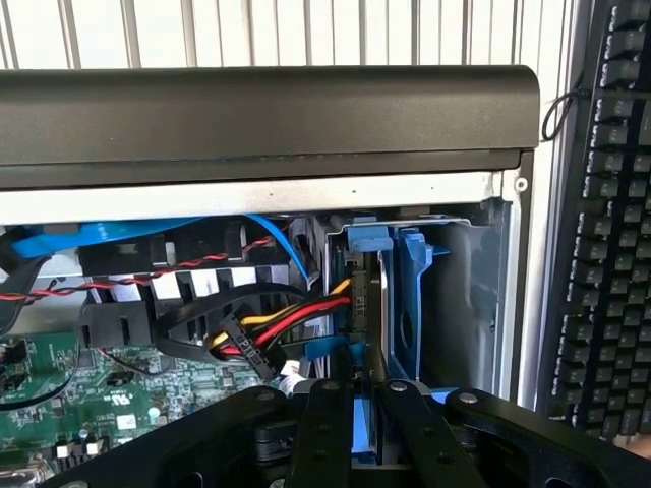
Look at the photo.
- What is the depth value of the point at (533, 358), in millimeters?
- approximately 362 mm
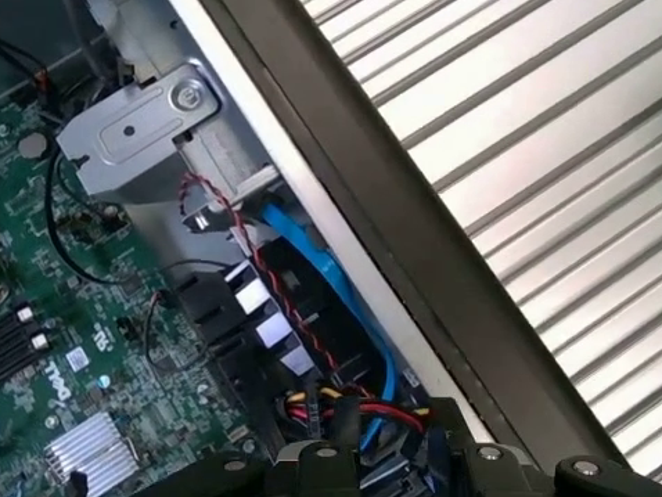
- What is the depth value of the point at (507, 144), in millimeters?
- approximately 399 mm
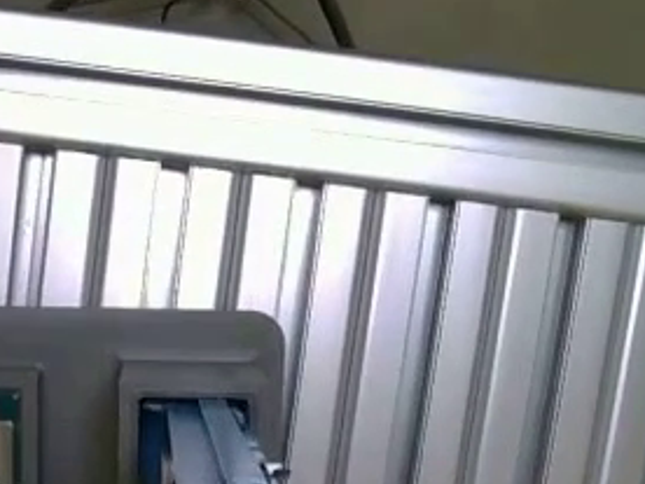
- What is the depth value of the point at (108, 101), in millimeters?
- approximately 271 mm
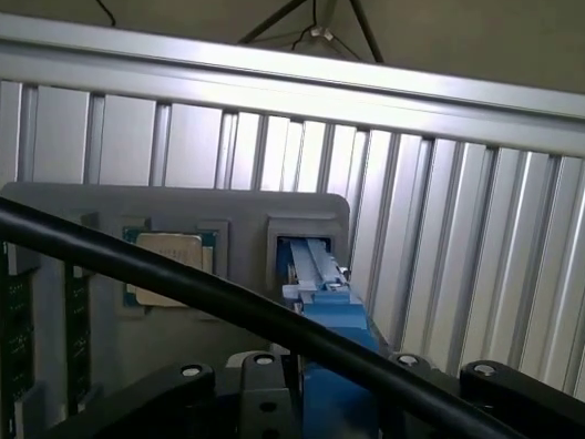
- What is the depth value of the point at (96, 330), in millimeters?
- approximately 264 mm
